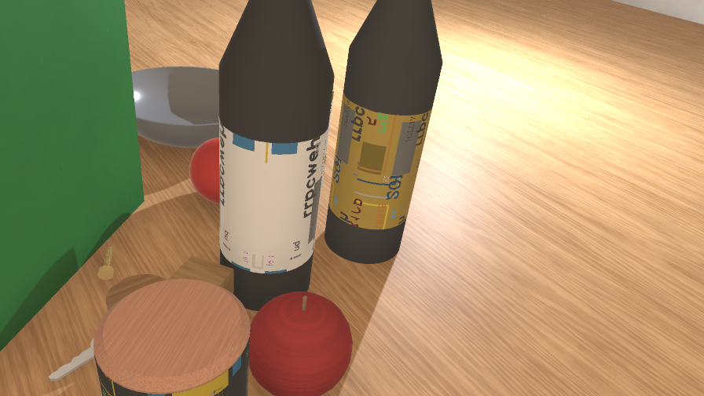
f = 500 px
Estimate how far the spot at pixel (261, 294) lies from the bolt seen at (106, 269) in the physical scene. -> 12.7 centimeters
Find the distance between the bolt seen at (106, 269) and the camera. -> 40.2 centimeters
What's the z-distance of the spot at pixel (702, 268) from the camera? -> 53.9 centimeters
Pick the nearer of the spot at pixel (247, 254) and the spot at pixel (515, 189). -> the spot at pixel (247, 254)
